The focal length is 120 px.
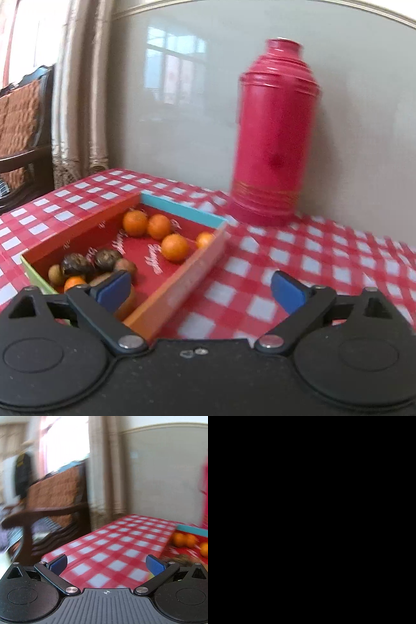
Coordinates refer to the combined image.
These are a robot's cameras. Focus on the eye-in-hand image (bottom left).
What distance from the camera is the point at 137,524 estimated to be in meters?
0.518

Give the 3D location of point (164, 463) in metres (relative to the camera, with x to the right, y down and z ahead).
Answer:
(0.319, -0.306, 0.525)

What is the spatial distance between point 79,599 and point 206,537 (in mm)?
393

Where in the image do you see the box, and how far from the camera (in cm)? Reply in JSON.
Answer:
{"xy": [198, 532], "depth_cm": 28.5}

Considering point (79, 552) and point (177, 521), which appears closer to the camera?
point (79, 552)

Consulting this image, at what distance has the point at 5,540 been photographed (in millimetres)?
662

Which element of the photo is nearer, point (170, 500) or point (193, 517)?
point (193, 517)

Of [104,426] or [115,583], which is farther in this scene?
[104,426]

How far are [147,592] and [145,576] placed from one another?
187 mm

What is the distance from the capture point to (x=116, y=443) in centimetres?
59.8

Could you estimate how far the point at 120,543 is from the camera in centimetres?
35.6

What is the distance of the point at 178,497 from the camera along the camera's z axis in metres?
0.525

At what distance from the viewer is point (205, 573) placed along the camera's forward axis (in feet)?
0.202

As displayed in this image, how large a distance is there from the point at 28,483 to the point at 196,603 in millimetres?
2226

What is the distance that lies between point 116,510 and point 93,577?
53.0 cm

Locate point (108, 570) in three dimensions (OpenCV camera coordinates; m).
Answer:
(0.009, 0.110, 0.246)

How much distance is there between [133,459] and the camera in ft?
2.089

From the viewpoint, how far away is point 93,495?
2.309 ft
